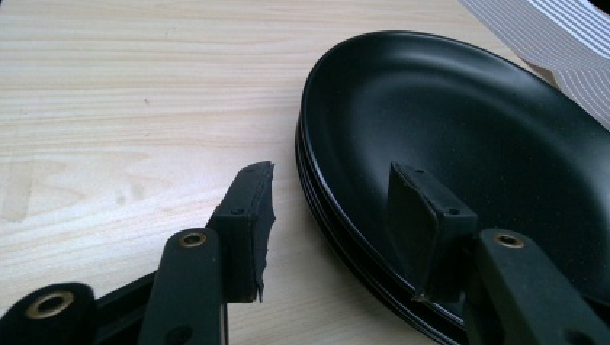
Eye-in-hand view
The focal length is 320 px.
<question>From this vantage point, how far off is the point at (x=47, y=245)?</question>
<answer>about 5.6 in</answer>
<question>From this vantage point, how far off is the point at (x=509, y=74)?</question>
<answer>about 9.3 in</answer>
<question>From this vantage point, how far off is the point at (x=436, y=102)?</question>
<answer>about 8.8 in</answer>
